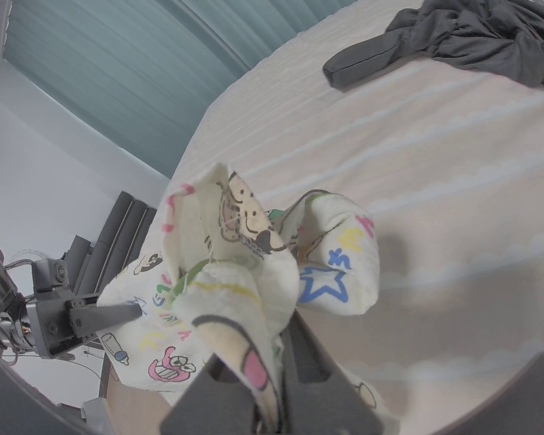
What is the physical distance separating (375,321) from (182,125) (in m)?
2.046

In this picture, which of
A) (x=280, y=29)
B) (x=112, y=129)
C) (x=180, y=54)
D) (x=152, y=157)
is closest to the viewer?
(x=280, y=29)

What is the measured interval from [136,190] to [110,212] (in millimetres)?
400

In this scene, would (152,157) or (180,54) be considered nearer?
(180,54)

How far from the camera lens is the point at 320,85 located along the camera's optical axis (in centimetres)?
38.8

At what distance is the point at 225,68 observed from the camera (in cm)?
120.6

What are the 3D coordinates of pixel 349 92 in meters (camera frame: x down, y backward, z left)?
(-0.228, -0.309, -0.146)

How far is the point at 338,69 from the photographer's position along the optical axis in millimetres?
271

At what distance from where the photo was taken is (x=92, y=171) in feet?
5.008

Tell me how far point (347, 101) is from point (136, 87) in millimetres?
1889

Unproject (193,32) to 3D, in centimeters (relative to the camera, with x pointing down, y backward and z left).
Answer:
(-127.6, -95.3, 54.0)

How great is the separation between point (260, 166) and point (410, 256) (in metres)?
0.307

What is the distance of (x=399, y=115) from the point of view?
0.220 meters

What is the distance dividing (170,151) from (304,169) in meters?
2.139

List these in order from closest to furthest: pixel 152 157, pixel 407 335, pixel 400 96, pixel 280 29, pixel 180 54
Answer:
1. pixel 407 335
2. pixel 400 96
3. pixel 280 29
4. pixel 180 54
5. pixel 152 157

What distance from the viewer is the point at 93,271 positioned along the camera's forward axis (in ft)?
4.475

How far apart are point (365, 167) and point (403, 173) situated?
0.049m

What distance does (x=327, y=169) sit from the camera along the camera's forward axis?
0.266 m

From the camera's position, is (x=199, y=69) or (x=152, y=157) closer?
(x=199, y=69)

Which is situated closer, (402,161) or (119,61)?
(402,161)

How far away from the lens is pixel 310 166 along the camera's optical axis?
0.292m

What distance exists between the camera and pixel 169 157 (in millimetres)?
2036

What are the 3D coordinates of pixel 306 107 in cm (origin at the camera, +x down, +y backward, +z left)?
(-23.3, -37.9, -7.5)
